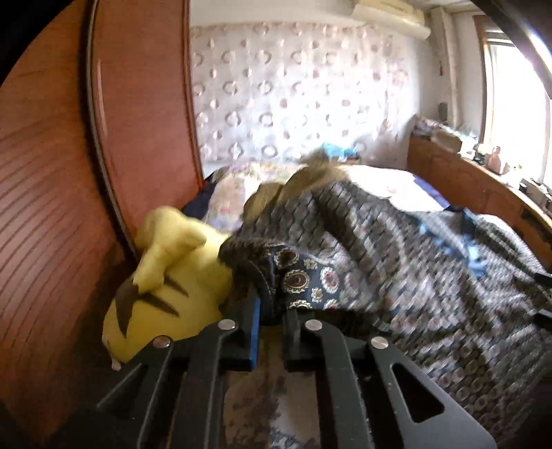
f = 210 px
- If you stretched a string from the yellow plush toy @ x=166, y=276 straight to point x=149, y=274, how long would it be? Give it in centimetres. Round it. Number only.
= 4
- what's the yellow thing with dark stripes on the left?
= it looks like a stuffed plush toy.
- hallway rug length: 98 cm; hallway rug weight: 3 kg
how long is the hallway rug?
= 98 cm
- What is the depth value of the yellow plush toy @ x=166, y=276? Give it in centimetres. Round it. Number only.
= 36
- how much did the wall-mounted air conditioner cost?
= i can't tell its price from the photo.
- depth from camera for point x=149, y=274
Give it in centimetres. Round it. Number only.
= 32
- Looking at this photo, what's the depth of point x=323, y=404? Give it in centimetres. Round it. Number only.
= 5
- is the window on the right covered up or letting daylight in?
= letting daylight in
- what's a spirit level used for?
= it's used to check whether a surface is perfectly horizontal or vertical.
